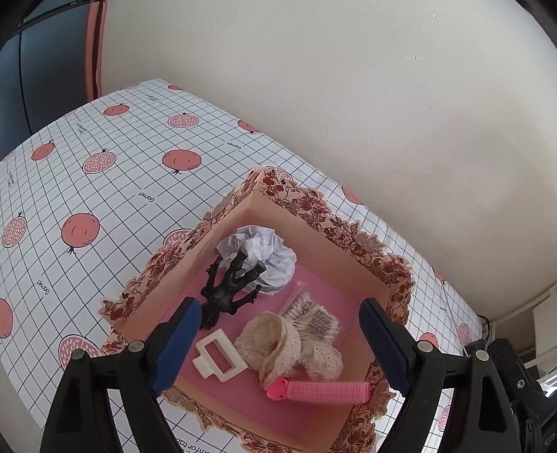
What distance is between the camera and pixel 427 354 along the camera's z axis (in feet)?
0.195

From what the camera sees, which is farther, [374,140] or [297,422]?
[374,140]

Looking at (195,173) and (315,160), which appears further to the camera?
(315,160)

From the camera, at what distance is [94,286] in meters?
0.205

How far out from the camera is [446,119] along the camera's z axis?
1.032 feet

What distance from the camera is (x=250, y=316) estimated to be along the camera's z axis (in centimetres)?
25.6

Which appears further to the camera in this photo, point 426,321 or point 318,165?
point 318,165

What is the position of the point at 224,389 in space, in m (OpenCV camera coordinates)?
(-0.061, 0.178, 0.196)

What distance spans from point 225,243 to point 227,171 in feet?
0.545

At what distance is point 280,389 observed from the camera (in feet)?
0.617

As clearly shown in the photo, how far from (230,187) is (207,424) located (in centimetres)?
33.4

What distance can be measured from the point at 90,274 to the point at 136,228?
9.4 centimetres

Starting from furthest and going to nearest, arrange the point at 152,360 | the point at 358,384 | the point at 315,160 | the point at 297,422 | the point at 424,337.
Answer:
the point at 315,160
the point at 424,337
the point at 297,422
the point at 358,384
the point at 152,360

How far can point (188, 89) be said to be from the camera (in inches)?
23.67

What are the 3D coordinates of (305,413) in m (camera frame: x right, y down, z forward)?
(0.033, 0.224, 0.201)

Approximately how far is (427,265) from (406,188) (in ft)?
0.603

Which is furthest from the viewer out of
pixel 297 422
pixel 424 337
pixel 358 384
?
pixel 424 337

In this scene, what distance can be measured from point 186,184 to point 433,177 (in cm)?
49.0

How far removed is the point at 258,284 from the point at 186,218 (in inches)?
5.96

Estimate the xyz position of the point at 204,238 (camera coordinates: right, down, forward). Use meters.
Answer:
(-0.076, 0.012, 0.226)

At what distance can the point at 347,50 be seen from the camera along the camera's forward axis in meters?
0.342

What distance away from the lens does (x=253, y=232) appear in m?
0.272

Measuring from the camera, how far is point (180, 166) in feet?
1.182
